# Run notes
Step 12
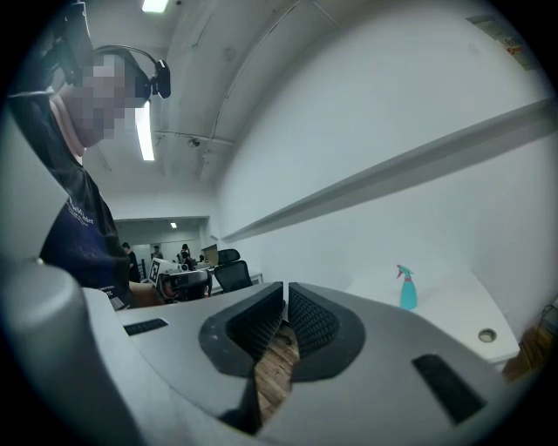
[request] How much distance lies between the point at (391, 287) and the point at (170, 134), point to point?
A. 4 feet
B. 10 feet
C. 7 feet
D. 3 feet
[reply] B.
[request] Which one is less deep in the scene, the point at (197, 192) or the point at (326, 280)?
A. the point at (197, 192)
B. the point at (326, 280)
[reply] B.
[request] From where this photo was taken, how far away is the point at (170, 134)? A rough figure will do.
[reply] 5 feet
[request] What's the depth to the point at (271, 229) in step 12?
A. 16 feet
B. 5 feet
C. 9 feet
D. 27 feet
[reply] B.
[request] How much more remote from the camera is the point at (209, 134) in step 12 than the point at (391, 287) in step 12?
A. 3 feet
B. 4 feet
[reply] B.
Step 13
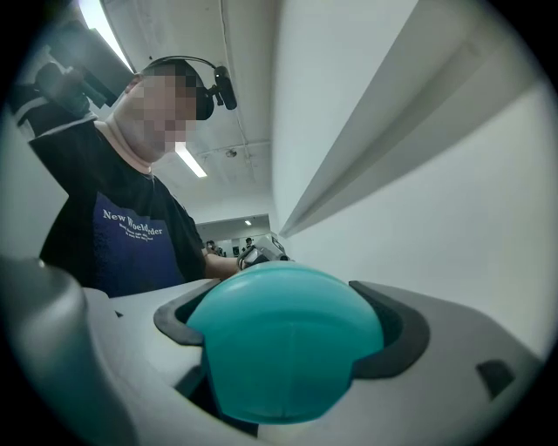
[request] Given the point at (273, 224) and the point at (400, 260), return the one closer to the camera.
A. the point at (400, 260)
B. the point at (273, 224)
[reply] A.
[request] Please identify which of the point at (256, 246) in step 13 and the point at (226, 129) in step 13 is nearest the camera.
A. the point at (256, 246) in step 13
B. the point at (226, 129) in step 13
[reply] A.
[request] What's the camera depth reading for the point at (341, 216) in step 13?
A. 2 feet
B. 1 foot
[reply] A.
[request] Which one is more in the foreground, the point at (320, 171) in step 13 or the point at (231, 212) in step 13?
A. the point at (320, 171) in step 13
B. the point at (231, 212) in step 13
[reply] A.
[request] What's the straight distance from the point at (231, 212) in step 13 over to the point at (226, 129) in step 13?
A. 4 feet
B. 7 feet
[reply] B.
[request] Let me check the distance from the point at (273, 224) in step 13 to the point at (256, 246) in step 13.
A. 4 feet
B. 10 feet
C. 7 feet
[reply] B.
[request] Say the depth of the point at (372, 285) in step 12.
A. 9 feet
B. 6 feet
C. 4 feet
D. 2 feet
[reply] D.
